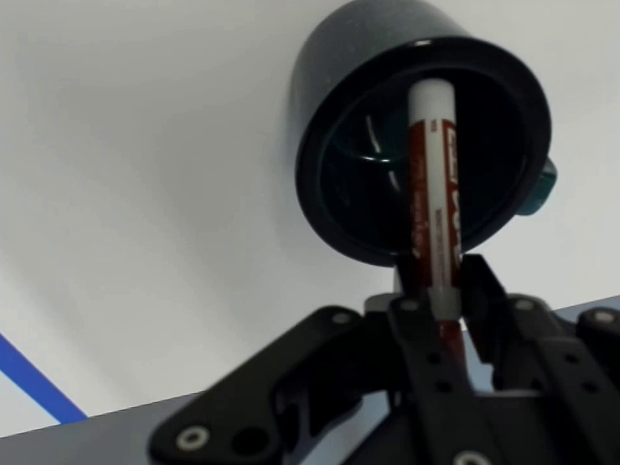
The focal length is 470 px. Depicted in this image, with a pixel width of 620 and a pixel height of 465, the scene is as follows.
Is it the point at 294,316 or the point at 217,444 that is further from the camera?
the point at 294,316

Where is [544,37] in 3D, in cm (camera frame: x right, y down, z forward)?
(12.5, -10.4, 24.4)

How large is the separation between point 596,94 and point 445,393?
256 millimetres

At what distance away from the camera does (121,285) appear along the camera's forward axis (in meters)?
0.327

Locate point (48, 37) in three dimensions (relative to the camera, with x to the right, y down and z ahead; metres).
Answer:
(-0.120, -0.090, 0.231)

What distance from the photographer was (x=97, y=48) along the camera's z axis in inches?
9.24

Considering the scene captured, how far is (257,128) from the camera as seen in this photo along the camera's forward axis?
0.869 ft

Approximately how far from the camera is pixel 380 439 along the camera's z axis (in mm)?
84

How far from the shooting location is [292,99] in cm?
25.5

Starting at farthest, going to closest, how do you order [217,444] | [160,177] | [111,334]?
[111,334] → [160,177] → [217,444]

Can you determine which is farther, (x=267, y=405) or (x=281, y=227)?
(x=281, y=227)

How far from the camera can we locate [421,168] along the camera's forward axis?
17.9 cm

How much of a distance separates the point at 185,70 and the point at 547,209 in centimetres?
24.8

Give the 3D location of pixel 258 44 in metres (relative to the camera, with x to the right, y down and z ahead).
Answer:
(-0.025, -0.093, 0.237)

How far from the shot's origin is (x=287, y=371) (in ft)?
0.328

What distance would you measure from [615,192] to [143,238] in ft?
1.041

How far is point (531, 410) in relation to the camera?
0.088m

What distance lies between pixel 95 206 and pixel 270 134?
0.367 ft

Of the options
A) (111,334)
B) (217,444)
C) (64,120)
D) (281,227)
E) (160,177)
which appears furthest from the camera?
(111,334)

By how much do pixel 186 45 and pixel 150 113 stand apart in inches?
1.65

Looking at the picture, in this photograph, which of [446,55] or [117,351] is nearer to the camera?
[446,55]

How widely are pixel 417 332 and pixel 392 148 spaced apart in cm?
13.5

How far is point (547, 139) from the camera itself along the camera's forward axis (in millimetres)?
185
